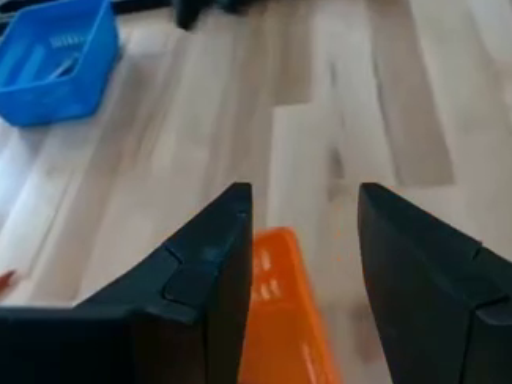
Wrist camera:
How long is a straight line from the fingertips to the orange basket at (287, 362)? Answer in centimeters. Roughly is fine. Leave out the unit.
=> 21
